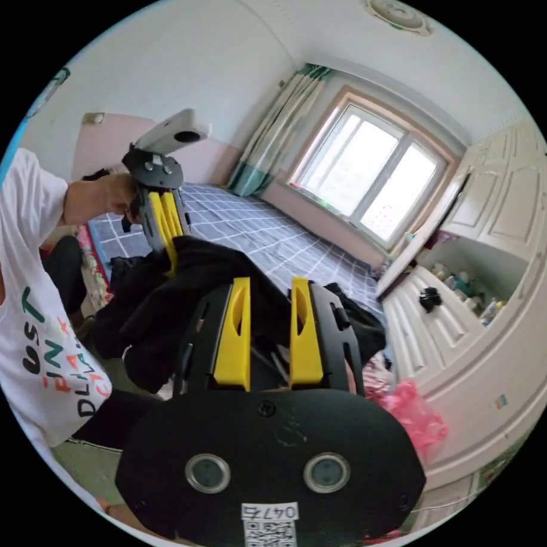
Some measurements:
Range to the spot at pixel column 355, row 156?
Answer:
I'd say 1.72 meters.
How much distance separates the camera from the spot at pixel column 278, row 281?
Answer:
I'd say 0.91 meters.
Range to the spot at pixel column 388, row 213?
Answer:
The camera is 1.70 meters from the spot at pixel column 388, row 213.
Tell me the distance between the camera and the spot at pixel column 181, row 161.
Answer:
It's 1.36 meters away.
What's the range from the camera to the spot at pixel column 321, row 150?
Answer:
About 1.83 meters.
